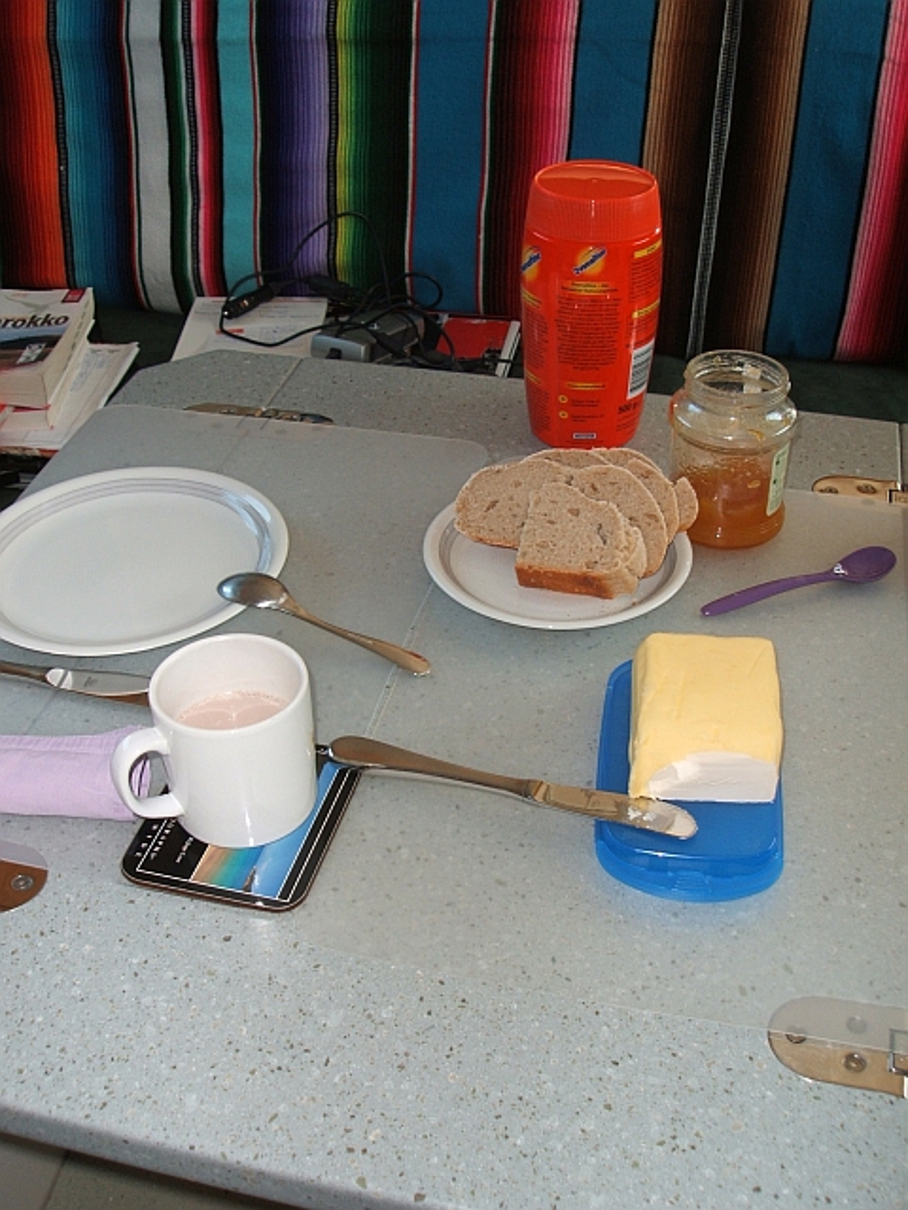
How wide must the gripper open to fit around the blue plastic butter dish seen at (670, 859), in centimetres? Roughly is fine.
9 cm.
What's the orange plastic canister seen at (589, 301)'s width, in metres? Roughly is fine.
0.09 m.
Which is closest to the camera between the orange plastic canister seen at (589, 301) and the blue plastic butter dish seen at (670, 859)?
The blue plastic butter dish.
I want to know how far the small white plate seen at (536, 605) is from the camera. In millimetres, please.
1111 mm.
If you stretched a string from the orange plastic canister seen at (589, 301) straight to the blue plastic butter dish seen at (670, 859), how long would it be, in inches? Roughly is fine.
18 in.
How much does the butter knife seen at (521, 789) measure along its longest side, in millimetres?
190 mm.
